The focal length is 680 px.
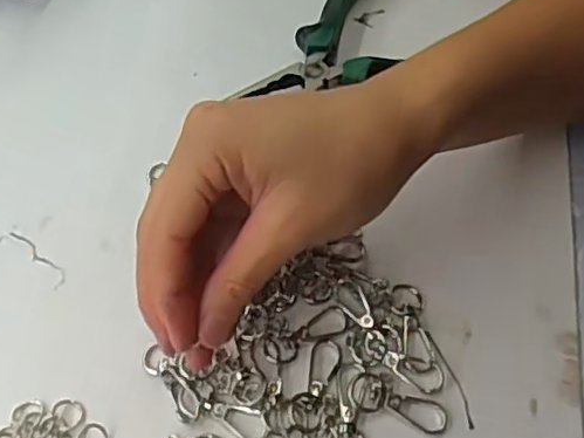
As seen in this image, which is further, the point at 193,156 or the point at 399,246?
the point at 399,246

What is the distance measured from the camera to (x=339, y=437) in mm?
285

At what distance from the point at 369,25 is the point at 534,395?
0.22 meters

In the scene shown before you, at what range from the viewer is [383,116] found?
0.25 meters

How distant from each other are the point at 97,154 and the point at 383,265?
21.2cm

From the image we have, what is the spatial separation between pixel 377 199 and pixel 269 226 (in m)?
0.04

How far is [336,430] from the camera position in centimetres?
28.6

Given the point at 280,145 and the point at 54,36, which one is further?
the point at 54,36

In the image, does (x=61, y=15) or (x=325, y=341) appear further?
(x=61, y=15)

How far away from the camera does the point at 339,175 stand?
0.24 m

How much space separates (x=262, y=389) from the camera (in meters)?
0.29

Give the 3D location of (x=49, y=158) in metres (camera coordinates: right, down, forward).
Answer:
(-0.152, -0.038, 0.419)

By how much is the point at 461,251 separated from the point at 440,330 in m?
0.04

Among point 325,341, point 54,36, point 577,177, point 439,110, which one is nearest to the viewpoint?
point 439,110

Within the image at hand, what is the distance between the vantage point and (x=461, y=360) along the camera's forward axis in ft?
0.99

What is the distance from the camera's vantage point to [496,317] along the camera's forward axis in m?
0.31

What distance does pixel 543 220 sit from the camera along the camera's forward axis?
331mm

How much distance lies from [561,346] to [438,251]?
0.06 metres

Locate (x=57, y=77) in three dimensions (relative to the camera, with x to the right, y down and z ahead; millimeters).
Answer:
(-153, -92, 431)

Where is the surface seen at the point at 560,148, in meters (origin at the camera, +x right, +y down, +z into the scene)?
(0.133, -0.036, 0.346)

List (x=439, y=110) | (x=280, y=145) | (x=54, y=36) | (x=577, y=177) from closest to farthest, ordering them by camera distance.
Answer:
(x=280, y=145) < (x=439, y=110) < (x=577, y=177) < (x=54, y=36)

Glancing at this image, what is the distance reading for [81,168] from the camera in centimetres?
42.6
